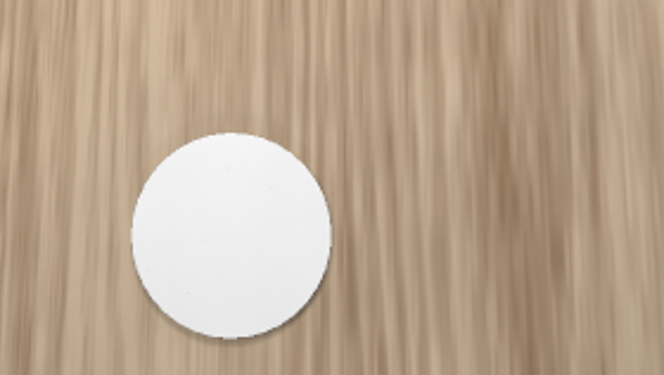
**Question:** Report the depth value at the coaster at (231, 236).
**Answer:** approx. 33.6 centimeters

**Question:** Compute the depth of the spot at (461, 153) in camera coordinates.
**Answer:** approx. 33.7 centimeters

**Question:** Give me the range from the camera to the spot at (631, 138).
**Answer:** approx. 33.3 centimeters

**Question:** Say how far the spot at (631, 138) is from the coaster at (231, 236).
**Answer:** approx. 17.4 centimeters

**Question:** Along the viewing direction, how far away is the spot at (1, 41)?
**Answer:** approx. 36.0 centimeters

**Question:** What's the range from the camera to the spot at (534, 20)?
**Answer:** approx. 34.1 centimeters

